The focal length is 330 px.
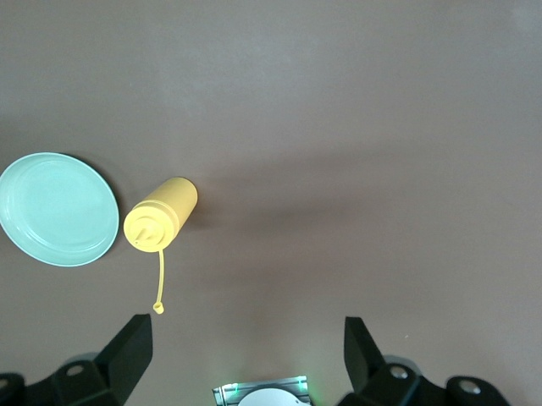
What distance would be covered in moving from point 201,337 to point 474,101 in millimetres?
649

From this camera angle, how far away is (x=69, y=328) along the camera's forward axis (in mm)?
634

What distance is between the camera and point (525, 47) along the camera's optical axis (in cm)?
50.5

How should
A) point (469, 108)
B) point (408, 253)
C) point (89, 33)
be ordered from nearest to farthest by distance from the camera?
point (89, 33), point (469, 108), point (408, 253)

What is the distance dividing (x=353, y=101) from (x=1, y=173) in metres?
0.595

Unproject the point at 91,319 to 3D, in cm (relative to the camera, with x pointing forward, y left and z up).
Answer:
(62.9, 35.1, -22.3)

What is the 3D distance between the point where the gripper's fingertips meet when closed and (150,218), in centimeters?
27.3

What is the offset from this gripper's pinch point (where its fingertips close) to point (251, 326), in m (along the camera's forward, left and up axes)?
(0.480, 0.031, -0.182)

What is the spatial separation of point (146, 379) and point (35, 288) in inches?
11.23

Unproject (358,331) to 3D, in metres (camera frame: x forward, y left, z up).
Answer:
(0.131, -0.034, -0.051)

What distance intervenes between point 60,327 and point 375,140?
0.686 metres

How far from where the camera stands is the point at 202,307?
0.628m

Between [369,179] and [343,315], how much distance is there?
0.896ft

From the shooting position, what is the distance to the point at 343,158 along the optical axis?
549mm

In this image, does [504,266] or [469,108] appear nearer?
[469,108]

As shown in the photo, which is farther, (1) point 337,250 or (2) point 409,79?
(1) point 337,250

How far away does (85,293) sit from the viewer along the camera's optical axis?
2.009 feet

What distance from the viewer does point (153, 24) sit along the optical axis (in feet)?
1.585

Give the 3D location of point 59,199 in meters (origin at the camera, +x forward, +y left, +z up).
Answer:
(0.551, 0.362, 0.009)

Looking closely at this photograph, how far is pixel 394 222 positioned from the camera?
1.919ft

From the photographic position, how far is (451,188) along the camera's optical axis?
0.569m

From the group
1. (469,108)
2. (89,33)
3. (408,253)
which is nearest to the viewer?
(89,33)

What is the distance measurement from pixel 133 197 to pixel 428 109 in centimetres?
51.4

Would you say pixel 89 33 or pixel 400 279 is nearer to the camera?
pixel 89 33

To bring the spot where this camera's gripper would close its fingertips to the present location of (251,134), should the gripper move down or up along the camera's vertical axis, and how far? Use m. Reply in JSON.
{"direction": "up", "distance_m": 0.173}

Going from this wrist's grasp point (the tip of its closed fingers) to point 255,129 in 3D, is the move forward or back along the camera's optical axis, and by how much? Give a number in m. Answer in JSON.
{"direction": "forward", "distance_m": 0.368}

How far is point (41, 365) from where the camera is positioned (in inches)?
25.92
